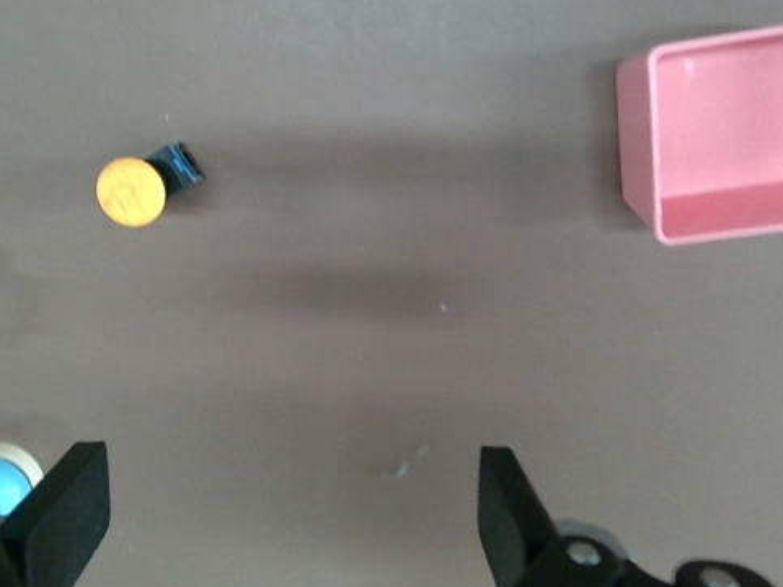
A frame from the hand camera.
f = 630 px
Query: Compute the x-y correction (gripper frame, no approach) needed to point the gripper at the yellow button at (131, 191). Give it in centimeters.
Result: Left by 10.5cm / up by 6.0cm.
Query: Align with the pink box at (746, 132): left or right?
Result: Right.
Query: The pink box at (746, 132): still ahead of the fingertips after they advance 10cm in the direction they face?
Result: Yep.
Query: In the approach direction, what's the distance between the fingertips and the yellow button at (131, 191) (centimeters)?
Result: Approximately 19.8cm.
